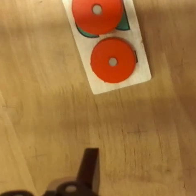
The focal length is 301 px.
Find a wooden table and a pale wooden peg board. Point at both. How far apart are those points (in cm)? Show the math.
Wooden table: pixel (24, 70), depth ~ 26.7 cm
Pale wooden peg board: pixel (125, 82), depth ~ 25.8 cm
Gap in the image plane ~ 9.1 cm
Depth gap = 26.7 - 25.8 = 0.9 cm
Total distance = sqrt(gap in the image plane**2 + depth gap**2) = sqrt(9.1**2 + 0.9**2) = 9.1 cm
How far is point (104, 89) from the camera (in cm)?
26.1
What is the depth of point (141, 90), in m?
0.274
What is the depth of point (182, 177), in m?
0.307
